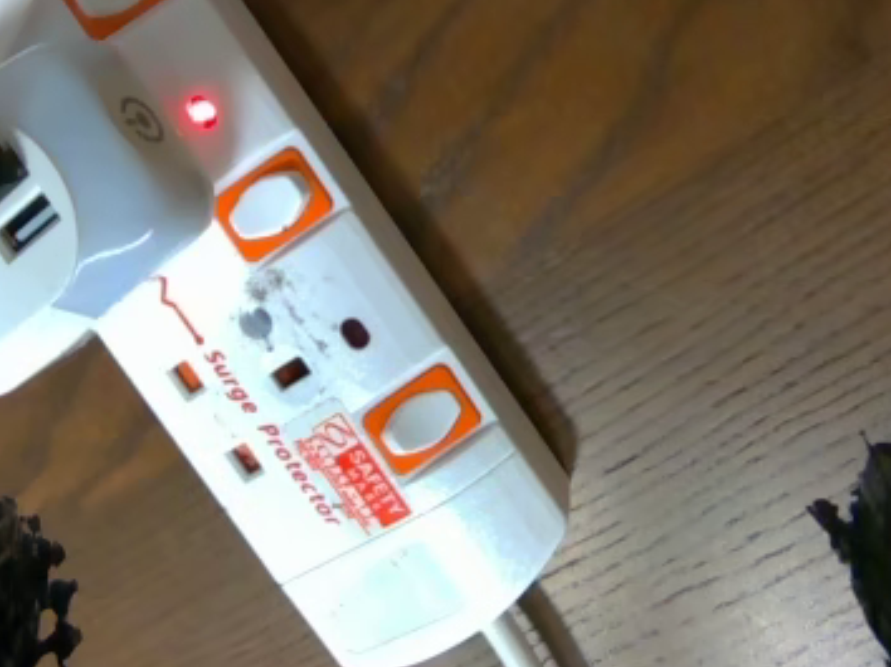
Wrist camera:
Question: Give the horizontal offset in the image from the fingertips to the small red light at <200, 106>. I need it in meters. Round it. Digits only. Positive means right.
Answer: -0.04

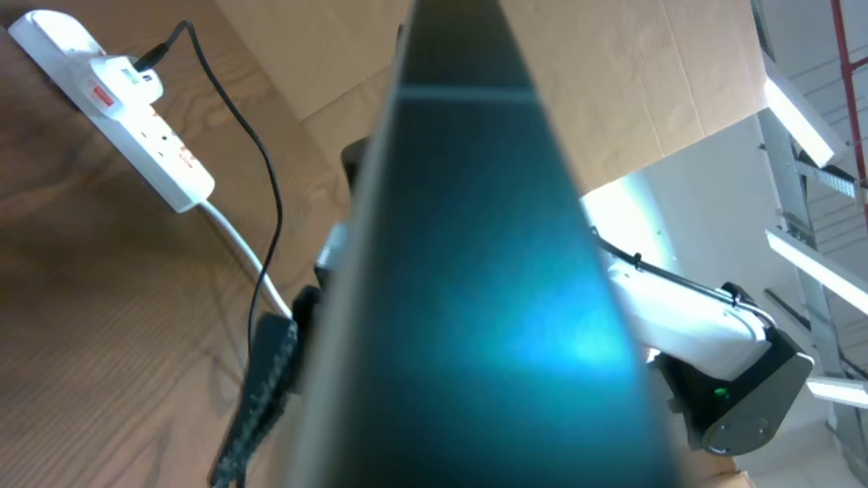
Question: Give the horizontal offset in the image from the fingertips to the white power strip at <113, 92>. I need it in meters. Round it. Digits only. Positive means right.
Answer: -0.29

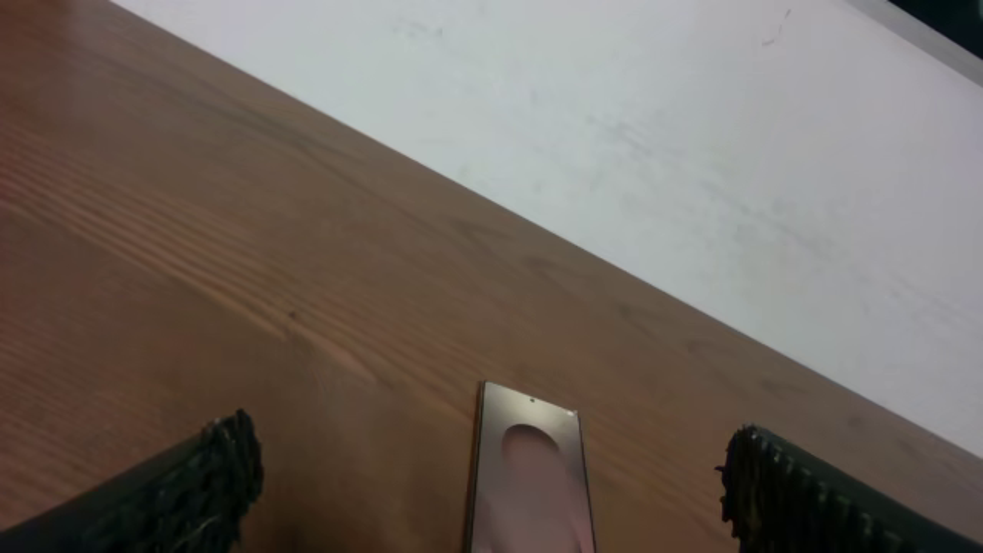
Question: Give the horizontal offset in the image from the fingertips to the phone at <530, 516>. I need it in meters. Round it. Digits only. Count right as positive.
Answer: 0.02

